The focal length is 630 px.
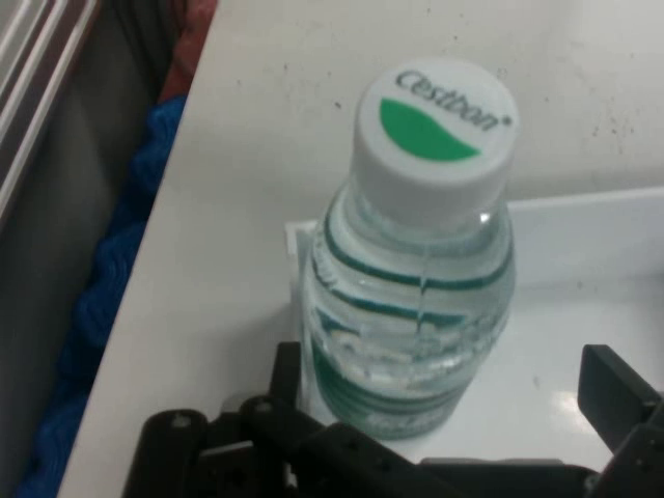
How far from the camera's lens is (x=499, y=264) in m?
0.163

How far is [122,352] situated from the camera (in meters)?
0.312

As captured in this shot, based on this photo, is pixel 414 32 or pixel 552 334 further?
pixel 414 32

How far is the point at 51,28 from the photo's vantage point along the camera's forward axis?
0.452m

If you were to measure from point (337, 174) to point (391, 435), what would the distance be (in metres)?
0.171

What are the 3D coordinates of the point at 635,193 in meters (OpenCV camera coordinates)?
(0.126, -0.023, 0.263)

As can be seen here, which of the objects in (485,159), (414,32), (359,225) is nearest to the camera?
(485,159)

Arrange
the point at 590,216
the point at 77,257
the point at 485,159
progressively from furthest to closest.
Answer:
the point at 77,257 → the point at 590,216 → the point at 485,159

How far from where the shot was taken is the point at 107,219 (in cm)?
60.3

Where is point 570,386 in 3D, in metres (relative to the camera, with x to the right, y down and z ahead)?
(0.112, 0.065, 0.298)

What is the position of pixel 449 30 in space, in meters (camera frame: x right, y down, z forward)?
(0.079, -0.147, 0.425)

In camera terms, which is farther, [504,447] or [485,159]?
[504,447]

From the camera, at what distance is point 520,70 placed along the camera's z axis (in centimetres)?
40.6

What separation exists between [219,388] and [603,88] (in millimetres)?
294

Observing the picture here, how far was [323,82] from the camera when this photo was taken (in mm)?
403

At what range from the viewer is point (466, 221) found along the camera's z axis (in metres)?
0.137

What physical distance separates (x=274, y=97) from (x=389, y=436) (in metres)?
0.236

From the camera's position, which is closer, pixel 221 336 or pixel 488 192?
pixel 488 192

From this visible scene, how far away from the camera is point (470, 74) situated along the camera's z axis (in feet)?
0.440

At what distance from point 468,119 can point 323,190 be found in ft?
0.771

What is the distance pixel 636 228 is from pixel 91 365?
430 mm

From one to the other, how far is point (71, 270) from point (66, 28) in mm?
201

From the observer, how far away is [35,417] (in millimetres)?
521
